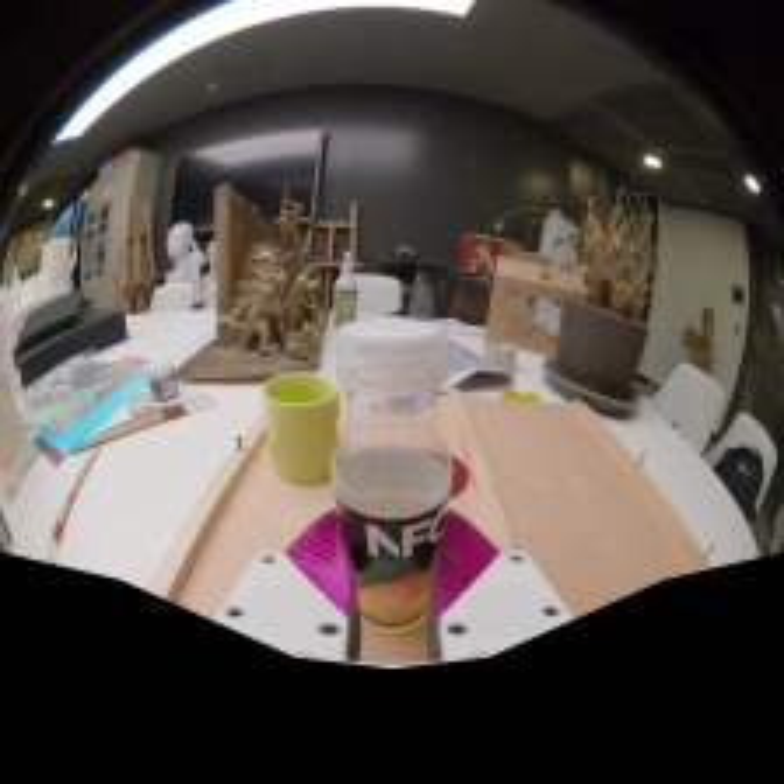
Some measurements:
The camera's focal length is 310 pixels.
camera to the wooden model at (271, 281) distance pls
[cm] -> 53 centimetres
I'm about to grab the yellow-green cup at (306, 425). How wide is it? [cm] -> 7 centimetres
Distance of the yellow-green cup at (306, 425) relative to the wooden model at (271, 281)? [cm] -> 38 centimetres
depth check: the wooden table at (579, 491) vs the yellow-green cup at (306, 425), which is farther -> the wooden table
